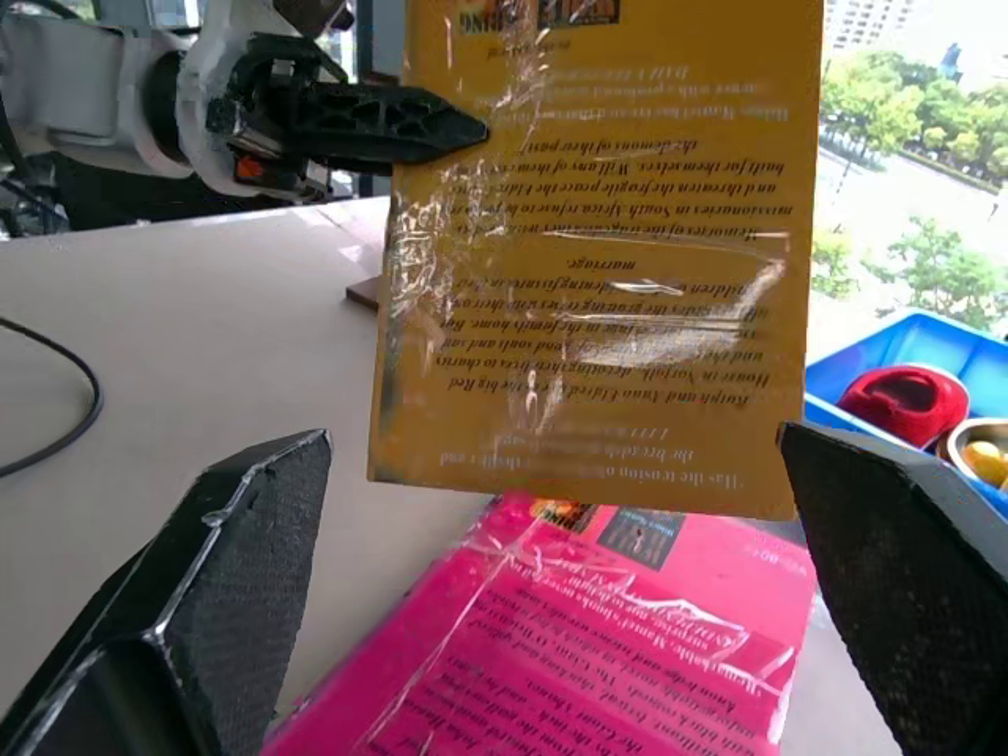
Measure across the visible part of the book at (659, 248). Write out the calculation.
Physical size: about 13.7 cm
Edge pixels: (389, 226), (808, 261)
Apparent size = sqrt((808 - 389)^2 + (261 - 226)^2) = 420 px
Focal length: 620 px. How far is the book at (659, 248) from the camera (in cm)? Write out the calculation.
Distance = focal length * physical size / apparent size = 620 * 13.7 / 420 = 20.2 cm
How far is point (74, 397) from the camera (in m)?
0.374
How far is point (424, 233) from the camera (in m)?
0.216
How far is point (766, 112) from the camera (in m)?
0.192
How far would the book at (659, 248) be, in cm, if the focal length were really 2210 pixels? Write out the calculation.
Distance = focal length * physical size / apparent size = 2210 * 13.7 / 420 = 72.1 cm
